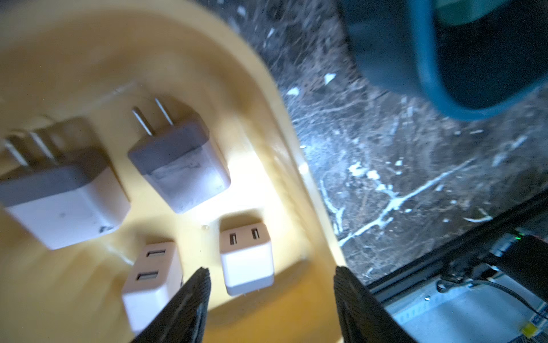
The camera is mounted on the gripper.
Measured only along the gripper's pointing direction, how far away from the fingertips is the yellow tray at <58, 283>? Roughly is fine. around 1 cm
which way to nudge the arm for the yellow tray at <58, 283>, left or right left
